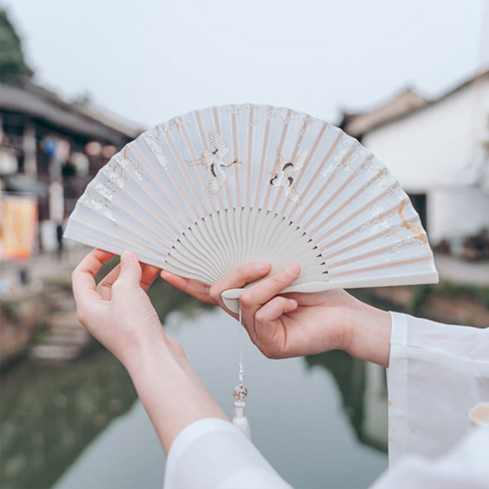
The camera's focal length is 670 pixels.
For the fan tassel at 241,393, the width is 1.4 centimetres.
